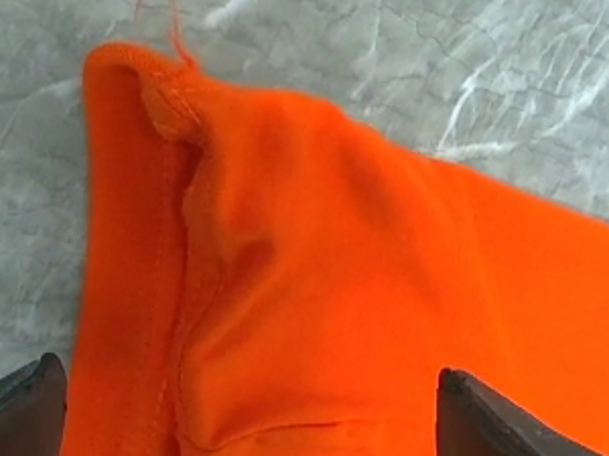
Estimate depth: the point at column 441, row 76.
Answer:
The point at column 441, row 76 lies at roughly 9.7 in from the camera.
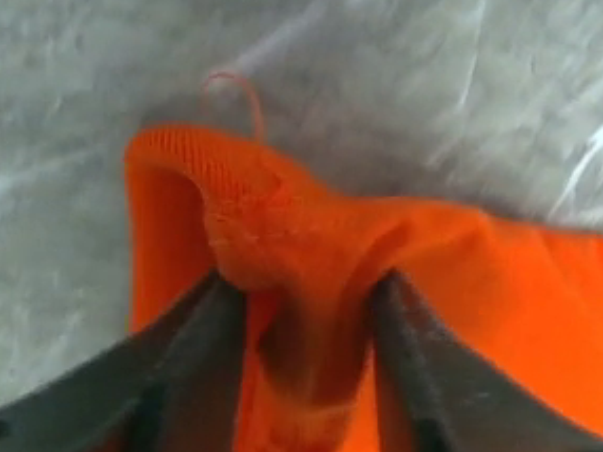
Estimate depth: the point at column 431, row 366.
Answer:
The point at column 431, row 366 lies at roughly 3.8 in from the camera.
